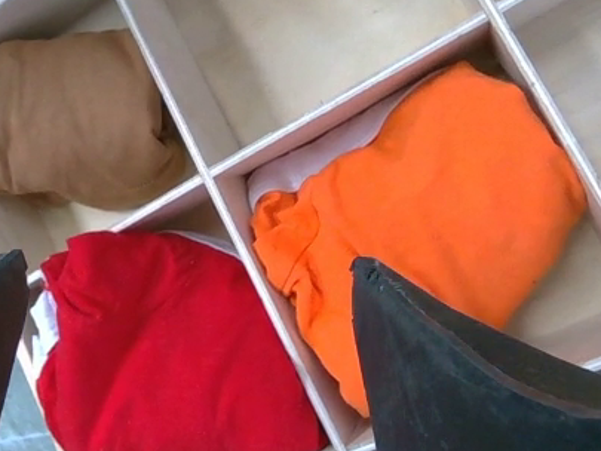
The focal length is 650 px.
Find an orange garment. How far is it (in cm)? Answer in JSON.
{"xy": [453, 201], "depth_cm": 20.7}
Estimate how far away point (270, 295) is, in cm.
22.9
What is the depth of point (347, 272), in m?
0.224
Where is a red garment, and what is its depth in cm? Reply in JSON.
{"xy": [172, 393], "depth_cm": 23.6}
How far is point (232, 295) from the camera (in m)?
0.245
